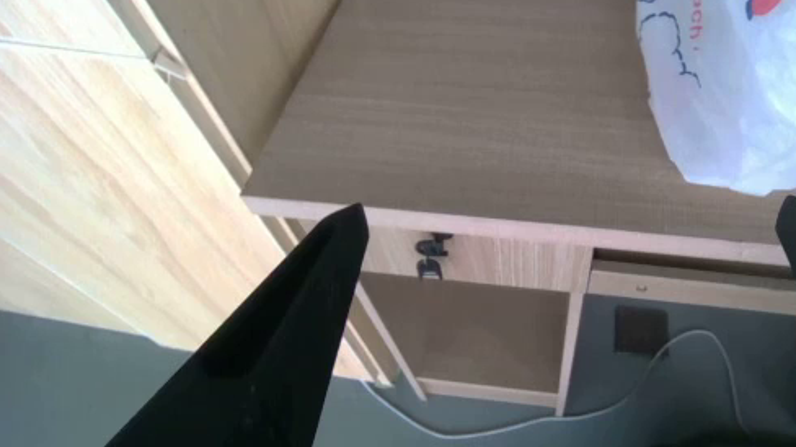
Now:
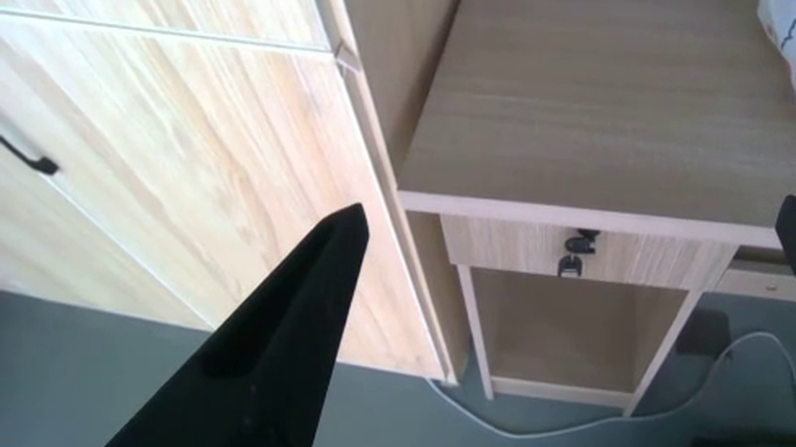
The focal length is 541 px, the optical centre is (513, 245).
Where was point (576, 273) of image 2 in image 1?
[437, 275]
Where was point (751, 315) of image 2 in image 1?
[691, 314]
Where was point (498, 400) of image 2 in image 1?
[431, 401]
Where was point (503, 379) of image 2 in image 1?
[431, 380]
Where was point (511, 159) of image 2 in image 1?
[358, 162]
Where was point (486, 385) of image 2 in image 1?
[415, 387]
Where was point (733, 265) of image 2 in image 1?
[596, 267]
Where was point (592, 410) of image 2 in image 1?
[526, 410]
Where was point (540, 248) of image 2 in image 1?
[402, 251]
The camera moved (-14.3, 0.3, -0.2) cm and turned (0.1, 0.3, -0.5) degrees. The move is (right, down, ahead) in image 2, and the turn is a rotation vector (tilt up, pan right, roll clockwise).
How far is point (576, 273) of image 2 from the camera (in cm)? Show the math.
Same point in image 1: (437, 275)
Lens distortion: small
Without the rotation = (437, 275) rotated by (-0.1, -0.3, 0.5) degrees = (434, 275)
Shift in x = 434 − 576 = -142 px
Pixels from centre = 434 − 513 = -79 px
Depth = (focal length × move right − pixels from centre × move ahead) ÷ shift = (541 × (-14.3) − (-79) × (-0.2)) ÷ (-142) = (-7736.3 − 15.8) ÷ (-142) = -7752.1 ÷ (-142) = 54.6 cm
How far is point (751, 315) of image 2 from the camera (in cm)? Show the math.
Same point in image 1: (691, 314)
Lens distortion: small
Without the rotation = (691, 314) rotated by (-0.1, -0.3, 0.5) degrees = (687, 316)
Shift in x = 687 − 751 = -64 px
Pixels from centre = 687 − 513 = 174 px
Depth = (focal length × move right − pixels from centre × move ahead) ÷ shift = (541 × (-14.3) − 174 × (-0.2)) ÷ (-64) = (-7736.3 − (-34.8)) ÷ (-64) = -7701.5 ÷ (-64) = 120.3 cm
